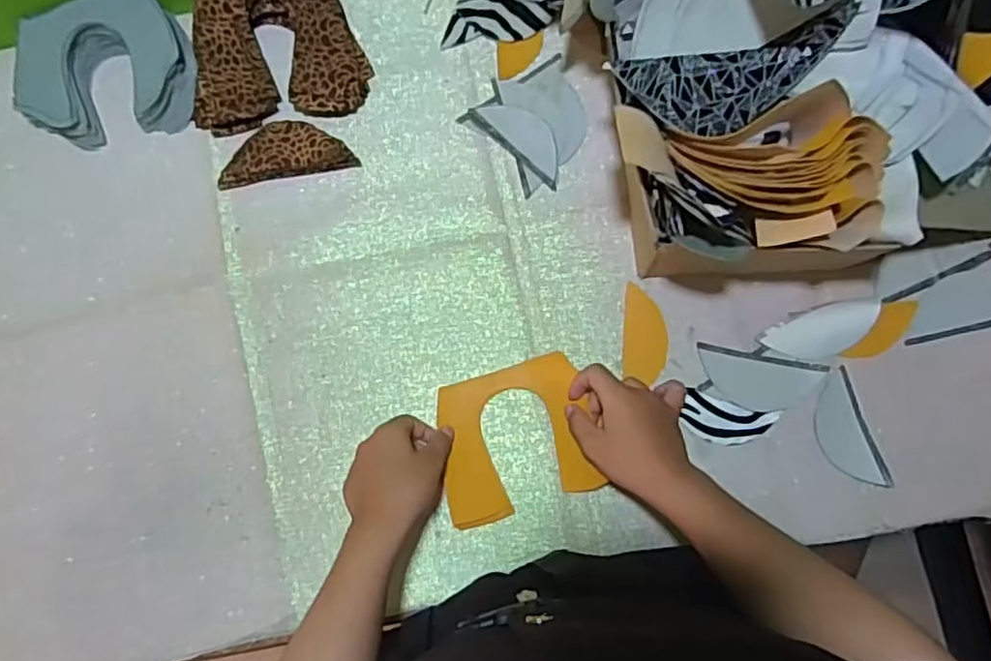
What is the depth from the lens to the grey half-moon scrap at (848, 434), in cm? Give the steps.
Opposite edges: (834, 368), (884, 488)
Real size across the line of sight ≈ 11.4 cm
Apparent size = √((884 − 834)² + (488 − 368)²) = 130 px
Focal length ≈ 660 px
Depth = focal length × real size / apparent size = 660 × 11.4 / 130 = 57.9 cm
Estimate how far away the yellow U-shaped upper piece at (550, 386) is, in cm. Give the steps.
Opposite edges: (450, 518), (604, 477)
Real size across the line of sight ≈ 14.0 cm
Apparent size = √((604 − 450)² + (518 − 477)²) = 159 px
Depth = focal length × real size / apparent size = 660 × 14.0 / 159 = 58.1 cm
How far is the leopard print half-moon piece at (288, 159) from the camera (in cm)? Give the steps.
Opposite edges: (217, 183), (358, 159)
Real size across the line of sight ≈ 13.4 cm
Apparent size = √((358 − 217)² + (183 − 159)²) = 143 px
Depth = focal length × real size / apparent size = 660 × 13.4 / 143 = 61.8 cm
